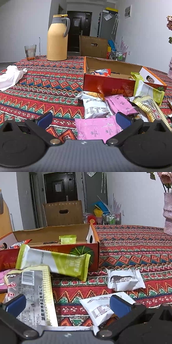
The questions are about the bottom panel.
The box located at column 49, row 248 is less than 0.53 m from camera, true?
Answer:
Yes
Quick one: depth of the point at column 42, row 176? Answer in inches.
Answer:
153.5 in
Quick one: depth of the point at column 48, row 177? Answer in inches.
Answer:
157.4 in
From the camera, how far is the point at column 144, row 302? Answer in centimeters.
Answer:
19.6 cm
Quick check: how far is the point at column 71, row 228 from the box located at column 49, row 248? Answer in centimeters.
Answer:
22.3 cm
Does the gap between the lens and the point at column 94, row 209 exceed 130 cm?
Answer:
Yes
